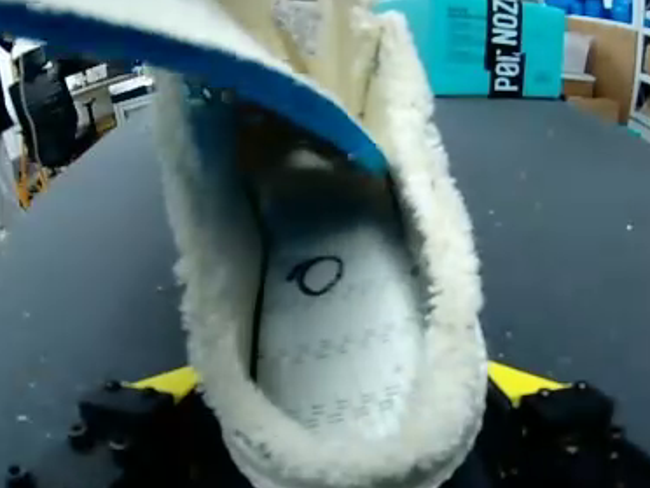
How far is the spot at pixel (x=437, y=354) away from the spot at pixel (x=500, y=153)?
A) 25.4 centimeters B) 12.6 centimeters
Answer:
A) 25.4 centimeters
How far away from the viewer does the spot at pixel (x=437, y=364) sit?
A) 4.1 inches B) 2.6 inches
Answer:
B) 2.6 inches
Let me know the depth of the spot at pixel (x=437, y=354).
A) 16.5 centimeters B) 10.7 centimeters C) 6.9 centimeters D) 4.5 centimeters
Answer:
C) 6.9 centimeters
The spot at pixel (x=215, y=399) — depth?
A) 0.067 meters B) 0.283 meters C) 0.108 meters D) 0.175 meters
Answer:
A) 0.067 meters
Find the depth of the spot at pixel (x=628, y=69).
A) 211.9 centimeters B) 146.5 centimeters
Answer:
B) 146.5 centimeters
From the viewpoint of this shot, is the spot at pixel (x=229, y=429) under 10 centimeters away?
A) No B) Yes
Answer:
B) Yes
